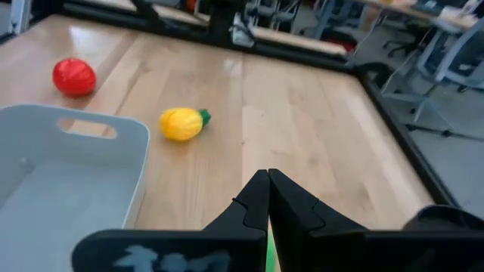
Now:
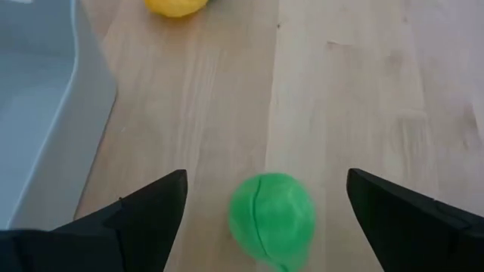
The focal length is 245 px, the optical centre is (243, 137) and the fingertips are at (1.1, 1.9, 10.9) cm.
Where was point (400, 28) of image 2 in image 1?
[315, 142]
